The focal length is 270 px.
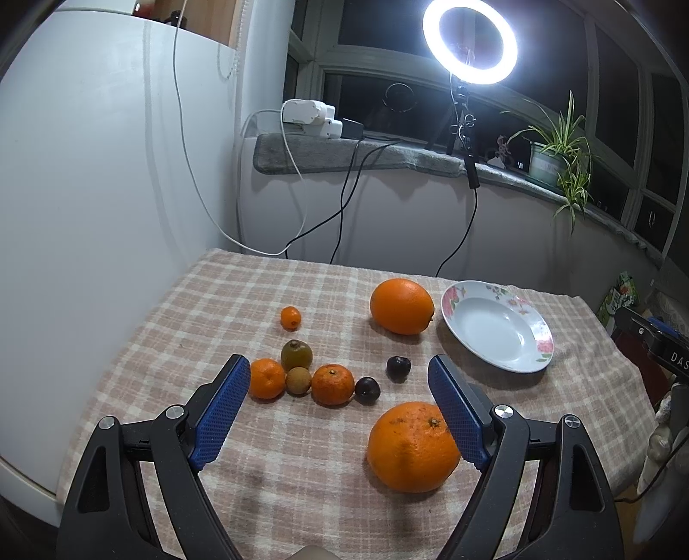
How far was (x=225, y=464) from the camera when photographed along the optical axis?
0.528 ft

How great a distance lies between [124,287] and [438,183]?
56.4cm

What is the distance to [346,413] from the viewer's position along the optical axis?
0.221 metres

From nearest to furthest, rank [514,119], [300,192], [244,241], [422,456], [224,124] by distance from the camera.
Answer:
[422,456] < [224,124] < [300,192] < [244,241] < [514,119]

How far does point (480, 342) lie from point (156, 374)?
0.383 m

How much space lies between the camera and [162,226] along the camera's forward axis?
302 millimetres

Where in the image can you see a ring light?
[469,41]

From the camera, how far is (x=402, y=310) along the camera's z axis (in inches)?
11.27

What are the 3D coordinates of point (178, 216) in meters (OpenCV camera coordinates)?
(-0.245, -0.107, 0.338)

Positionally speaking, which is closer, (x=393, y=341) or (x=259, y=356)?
(x=259, y=356)

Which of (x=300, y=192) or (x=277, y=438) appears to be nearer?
(x=277, y=438)

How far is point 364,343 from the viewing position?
29.9 centimetres

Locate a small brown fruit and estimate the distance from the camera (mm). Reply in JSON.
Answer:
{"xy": [297, 381], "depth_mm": 227}

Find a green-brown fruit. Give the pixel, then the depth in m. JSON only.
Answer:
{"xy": [296, 353], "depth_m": 0.248}

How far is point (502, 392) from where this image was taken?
24.5cm

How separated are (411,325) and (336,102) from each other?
3.888ft

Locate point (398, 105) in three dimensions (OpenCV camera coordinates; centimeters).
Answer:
(27.5, -85.2, 101.6)

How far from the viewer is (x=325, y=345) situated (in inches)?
11.47

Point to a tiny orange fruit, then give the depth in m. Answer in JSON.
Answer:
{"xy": [290, 318], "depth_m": 0.300}

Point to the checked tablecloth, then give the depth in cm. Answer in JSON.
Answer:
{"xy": [241, 301], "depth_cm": 33.5}

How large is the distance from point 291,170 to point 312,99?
2.605 feet

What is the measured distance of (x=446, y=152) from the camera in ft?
1.676
